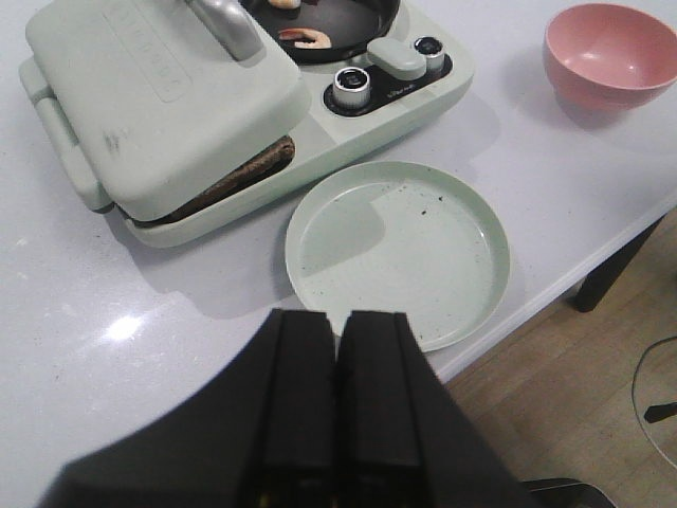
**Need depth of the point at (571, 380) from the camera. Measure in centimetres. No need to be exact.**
118cm

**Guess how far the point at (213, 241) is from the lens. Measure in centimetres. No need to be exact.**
45cm

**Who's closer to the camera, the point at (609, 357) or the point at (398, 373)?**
The point at (398, 373)

